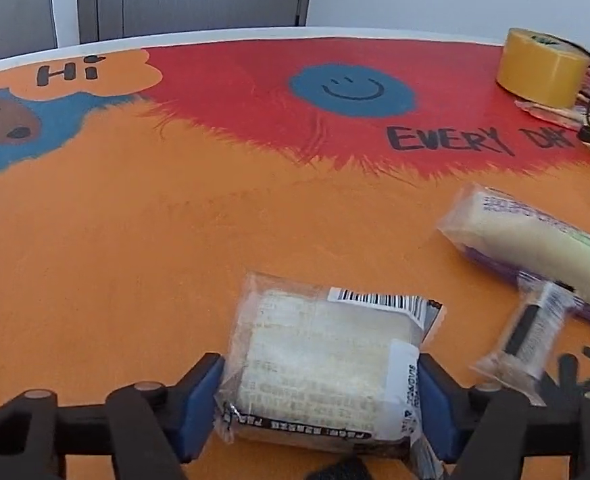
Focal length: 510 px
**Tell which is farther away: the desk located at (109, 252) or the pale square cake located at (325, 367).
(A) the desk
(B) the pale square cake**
A

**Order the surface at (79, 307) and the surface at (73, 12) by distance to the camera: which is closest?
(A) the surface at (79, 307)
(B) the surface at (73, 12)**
A

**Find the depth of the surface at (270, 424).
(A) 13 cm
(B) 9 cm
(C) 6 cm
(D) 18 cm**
A

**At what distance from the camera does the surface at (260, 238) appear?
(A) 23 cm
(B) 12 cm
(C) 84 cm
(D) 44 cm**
A

